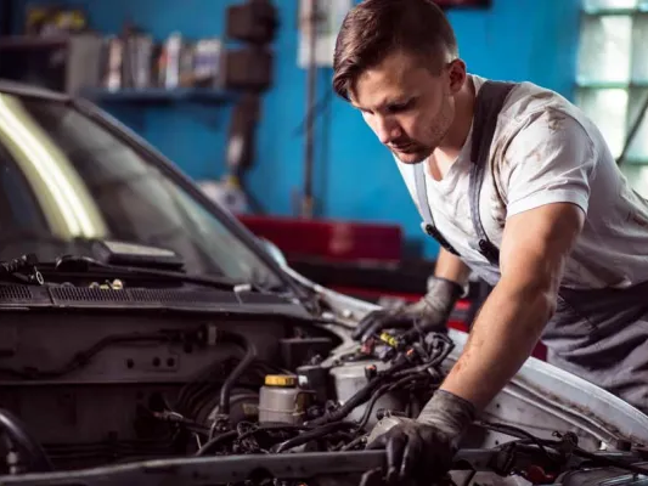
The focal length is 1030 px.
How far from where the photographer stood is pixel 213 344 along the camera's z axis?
2.61 meters

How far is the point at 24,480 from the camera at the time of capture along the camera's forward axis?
1539 mm

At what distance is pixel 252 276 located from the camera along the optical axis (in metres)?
3.01

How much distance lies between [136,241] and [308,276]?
2691mm

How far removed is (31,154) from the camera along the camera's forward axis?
10.1 feet

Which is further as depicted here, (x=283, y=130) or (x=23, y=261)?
(x=283, y=130)

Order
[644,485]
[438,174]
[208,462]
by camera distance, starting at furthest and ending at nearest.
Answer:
[438,174] > [644,485] > [208,462]

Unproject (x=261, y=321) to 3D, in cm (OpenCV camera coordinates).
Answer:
(-16, 21, 270)

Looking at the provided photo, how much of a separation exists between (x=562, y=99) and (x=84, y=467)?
1377 millimetres

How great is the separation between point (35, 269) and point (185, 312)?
1.24 feet

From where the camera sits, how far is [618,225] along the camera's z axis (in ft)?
7.62

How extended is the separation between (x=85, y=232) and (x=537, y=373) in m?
1.36

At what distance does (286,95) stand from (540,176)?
5743mm

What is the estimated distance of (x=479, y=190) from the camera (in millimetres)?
2255

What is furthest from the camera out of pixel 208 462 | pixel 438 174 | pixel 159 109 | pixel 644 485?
pixel 159 109

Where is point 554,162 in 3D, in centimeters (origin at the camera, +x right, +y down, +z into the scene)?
(46, -16, 207)

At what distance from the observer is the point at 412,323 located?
2667 mm

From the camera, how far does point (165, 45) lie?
8112 mm

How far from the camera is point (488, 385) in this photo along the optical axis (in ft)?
6.15

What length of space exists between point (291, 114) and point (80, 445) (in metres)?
5.39

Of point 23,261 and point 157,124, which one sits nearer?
point 23,261

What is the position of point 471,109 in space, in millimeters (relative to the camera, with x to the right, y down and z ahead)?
(328, -297, 2302)

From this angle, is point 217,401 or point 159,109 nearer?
point 217,401
